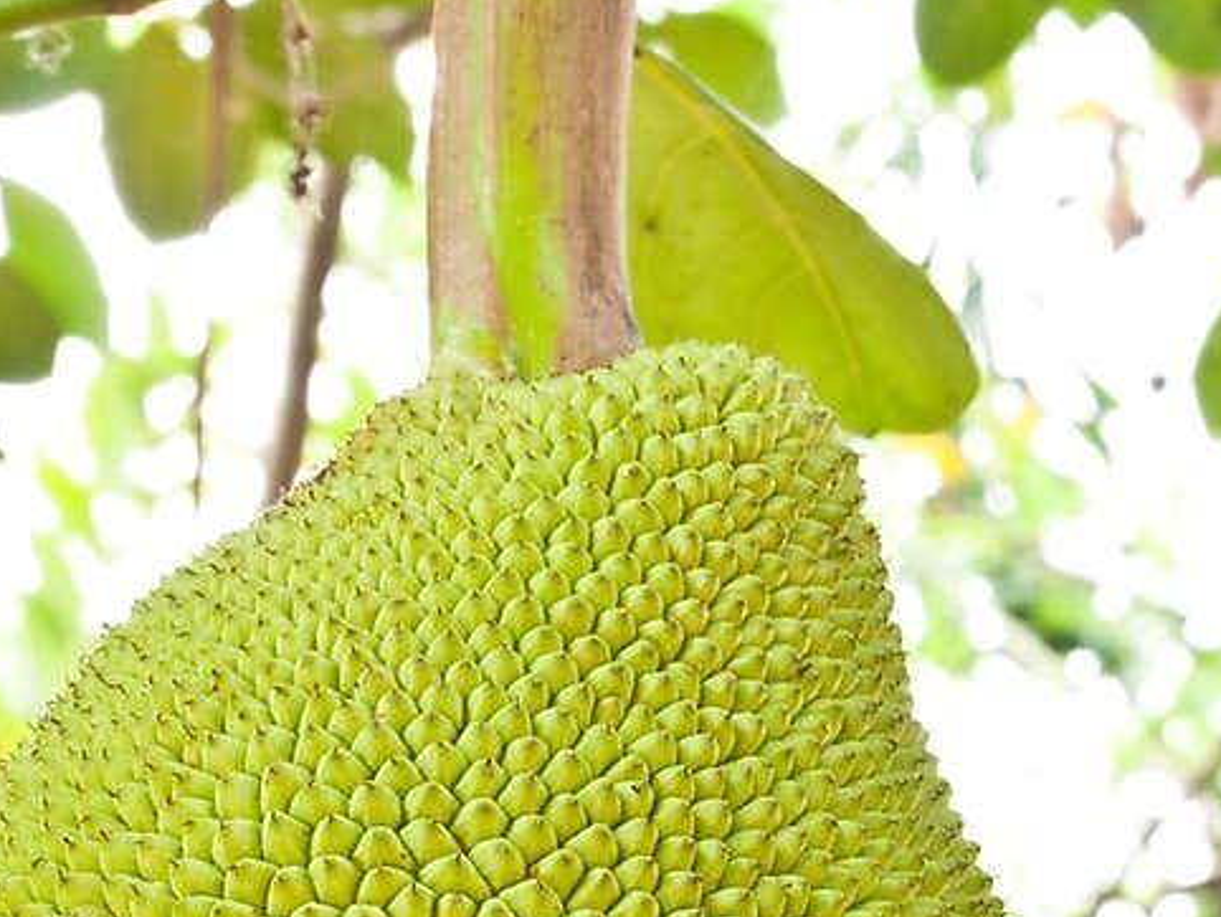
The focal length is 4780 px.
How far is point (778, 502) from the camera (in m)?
0.891
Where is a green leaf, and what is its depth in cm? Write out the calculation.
Position in the image: (778, 264)
Edges: (632, 132), (951, 419)
Size in the image = √((951 − 632)² + (419 − 132)²) = 429 px
Actual size ≈ 9.9 cm
Distance from the camera = focal length × actual size ÷ size in the image = 4780 × 9.9 ÷ 429 = 110.3 cm
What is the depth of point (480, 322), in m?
0.954
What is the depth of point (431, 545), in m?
0.869
